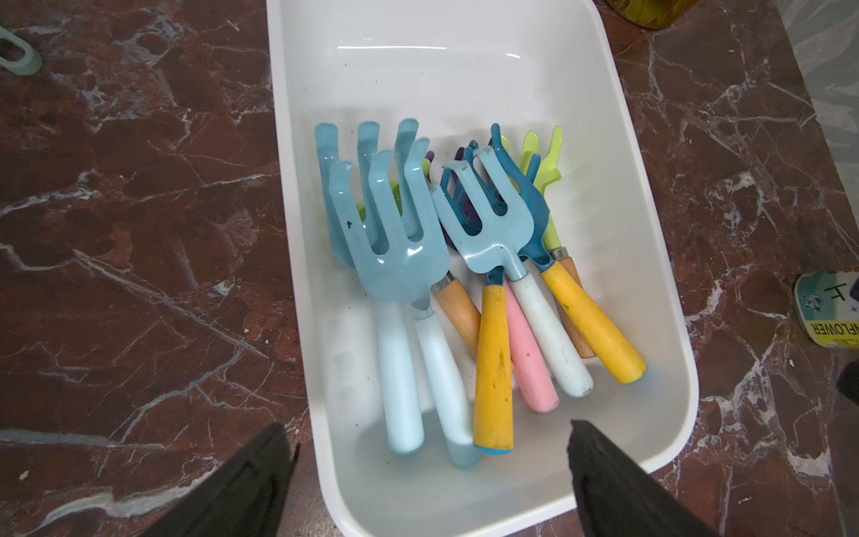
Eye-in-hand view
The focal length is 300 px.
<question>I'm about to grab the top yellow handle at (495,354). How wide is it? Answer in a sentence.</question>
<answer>The top yellow handle at (495,354) is approximately 2.3 centimeters in width.</answer>
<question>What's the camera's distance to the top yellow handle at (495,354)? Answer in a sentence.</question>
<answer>From where the picture was taken, the top yellow handle at (495,354) is about 20.4 centimeters away.</answer>
